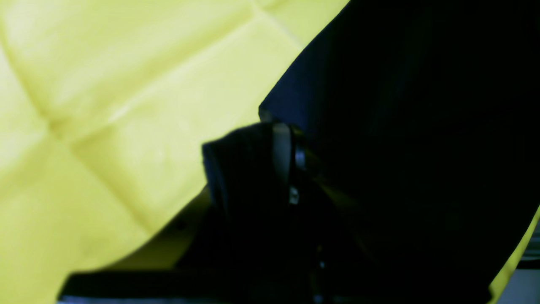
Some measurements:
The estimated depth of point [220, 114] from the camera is 8.9 in.
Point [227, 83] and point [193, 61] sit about 1.7 in from each other.
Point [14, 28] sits 8.8 in from the camera.
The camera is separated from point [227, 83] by 9.3 in.
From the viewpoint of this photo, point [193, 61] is 9.3 in away.
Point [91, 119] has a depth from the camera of 8.3 in.
